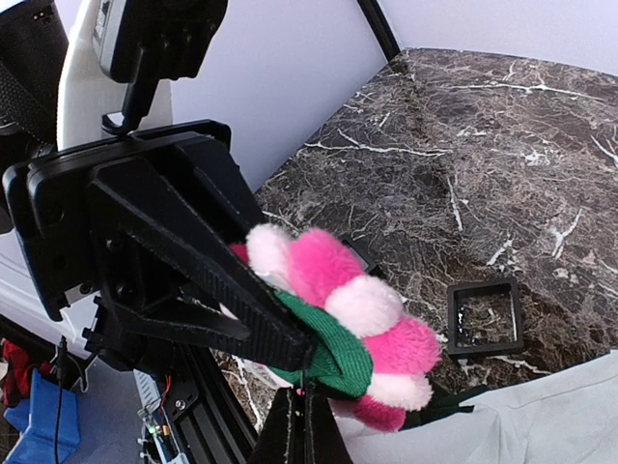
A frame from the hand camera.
**Question:** Is pixel <69, 83> farther from the camera than pixel <561, 146>? (Y/N)
**Answer:** N

**Question:** Please estimate how far pixel <331, 183> lies from pixel <150, 134>. Report lengths in cm. Answer in a sentence.
**Answer:** The distance of pixel <331, 183> from pixel <150, 134> is about 40.0 cm.

**Question:** How far is pixel <545, 360> from pixel <204, 116>? Report lengths in cm. Answer in a sentence.
**Answer:** The vector from pixel <545, 360> to pixel <204, 116> has a length of 58.5 cm.

**Question:** Do you think pixel <545, 360> or pixel <252, 348> is closer to the camera? Answer in a sentence.
**Answer:** The nearer to the camera, of pixel <545, 360> and pixel <252, 348>, is pixel <252, 348>.

